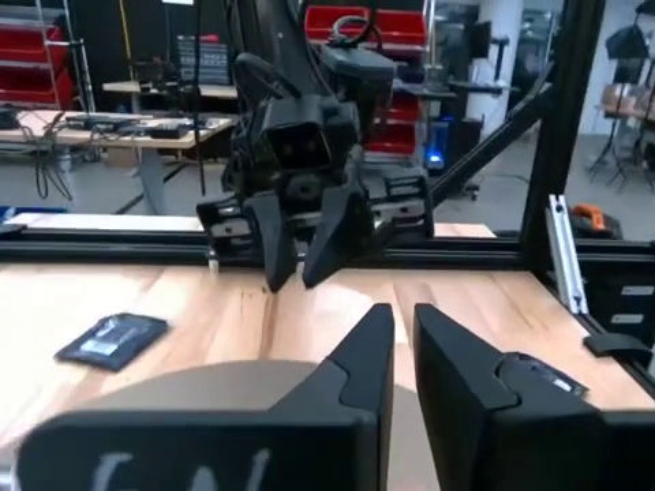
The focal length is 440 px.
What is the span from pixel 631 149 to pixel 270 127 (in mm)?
4790

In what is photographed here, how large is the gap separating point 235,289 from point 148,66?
3950 mm

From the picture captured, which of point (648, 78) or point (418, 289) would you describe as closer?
point (418, 289)

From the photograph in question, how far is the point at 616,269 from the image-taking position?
56.1cm

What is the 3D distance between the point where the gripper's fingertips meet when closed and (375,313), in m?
0.015

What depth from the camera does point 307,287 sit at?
282mm

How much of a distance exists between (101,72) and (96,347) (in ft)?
14.206

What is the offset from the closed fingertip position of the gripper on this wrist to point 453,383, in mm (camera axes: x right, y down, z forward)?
(1, 3, -38)

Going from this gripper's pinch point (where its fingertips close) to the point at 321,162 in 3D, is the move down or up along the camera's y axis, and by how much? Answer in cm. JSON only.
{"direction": "up", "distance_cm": 8.2}

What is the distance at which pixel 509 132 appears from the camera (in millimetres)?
506

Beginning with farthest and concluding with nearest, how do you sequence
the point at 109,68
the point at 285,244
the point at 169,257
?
the point at 109,68 → the point at 169,257 → the point at 285,244

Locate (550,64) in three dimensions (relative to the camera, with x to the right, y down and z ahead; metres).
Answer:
(0.256, -0.208, 0.486)

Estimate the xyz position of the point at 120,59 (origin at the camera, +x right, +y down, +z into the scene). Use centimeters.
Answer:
(-179.4, -162.6, 400.4)

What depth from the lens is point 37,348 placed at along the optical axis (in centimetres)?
40.6

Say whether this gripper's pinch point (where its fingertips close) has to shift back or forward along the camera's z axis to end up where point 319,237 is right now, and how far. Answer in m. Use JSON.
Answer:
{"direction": "forward", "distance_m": 0.189}

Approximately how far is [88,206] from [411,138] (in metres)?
2.634

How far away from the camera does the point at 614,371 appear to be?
379mm

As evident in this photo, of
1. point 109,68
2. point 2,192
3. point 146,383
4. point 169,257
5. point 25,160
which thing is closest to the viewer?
point 146,383

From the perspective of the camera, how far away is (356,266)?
1.872ft

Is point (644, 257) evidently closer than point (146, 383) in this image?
No

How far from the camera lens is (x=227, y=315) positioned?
0.463 m

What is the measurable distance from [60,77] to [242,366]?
4.424m

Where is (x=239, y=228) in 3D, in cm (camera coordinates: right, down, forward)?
(-6.9, -1.3, 35.7)

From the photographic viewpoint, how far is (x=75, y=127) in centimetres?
181.4

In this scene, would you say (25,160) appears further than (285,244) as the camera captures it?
Yes

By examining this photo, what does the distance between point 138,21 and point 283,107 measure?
14.292 ft

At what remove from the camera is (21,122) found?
1.835 metres
